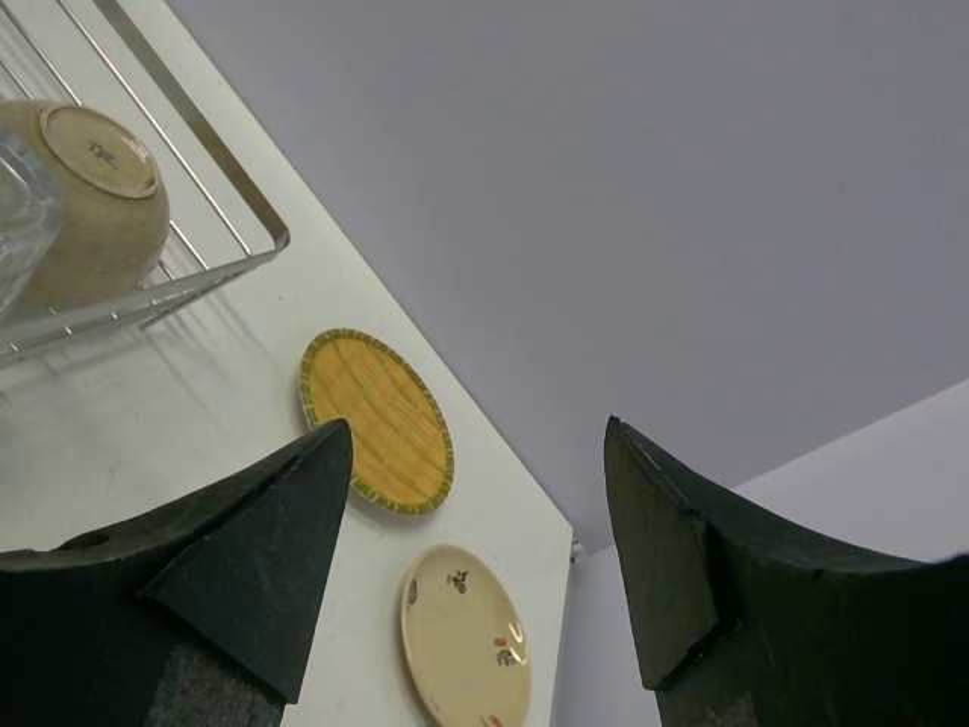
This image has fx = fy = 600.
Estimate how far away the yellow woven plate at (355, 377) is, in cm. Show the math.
True span ≈ 17.6 cm
Edges: (319, 337), (438, 505)
Apparent span = sqrt((438 - 319)^2 + (505 - 337)^2) = 206 px
Depth = focal length * true span / apparent span = 600 * 17.6 / 206 = 51.3 cm
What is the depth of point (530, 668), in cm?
50.9
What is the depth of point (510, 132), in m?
0.596
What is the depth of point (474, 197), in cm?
62.9
